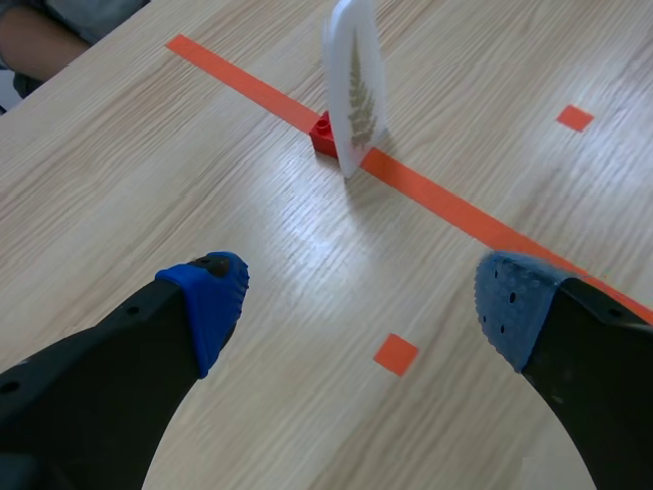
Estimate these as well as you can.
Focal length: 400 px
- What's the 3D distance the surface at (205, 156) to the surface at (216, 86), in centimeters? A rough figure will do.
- 7 cm
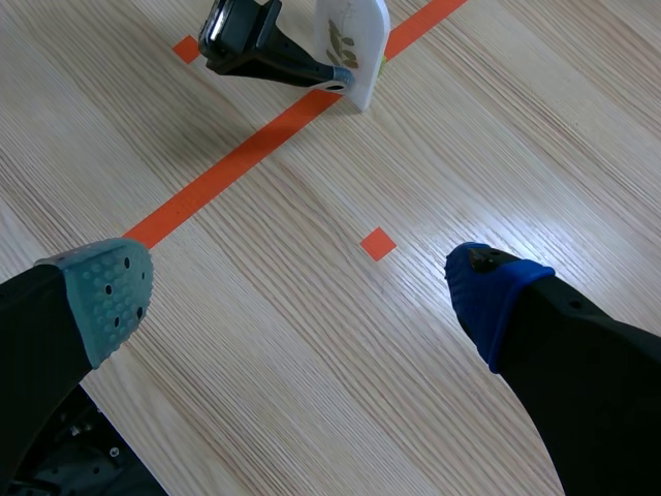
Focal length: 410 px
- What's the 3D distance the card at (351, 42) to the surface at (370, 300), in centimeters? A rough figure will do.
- 18 cm
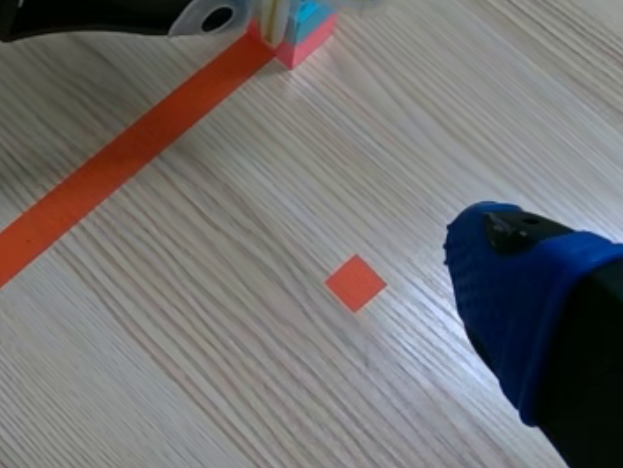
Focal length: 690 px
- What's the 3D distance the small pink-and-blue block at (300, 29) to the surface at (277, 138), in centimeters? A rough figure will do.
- 5 cm
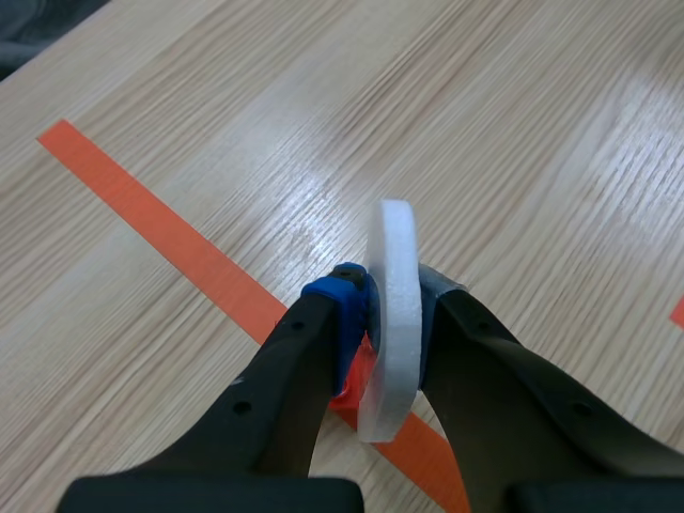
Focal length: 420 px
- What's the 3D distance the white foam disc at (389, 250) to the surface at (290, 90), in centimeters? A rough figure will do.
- 18 cm
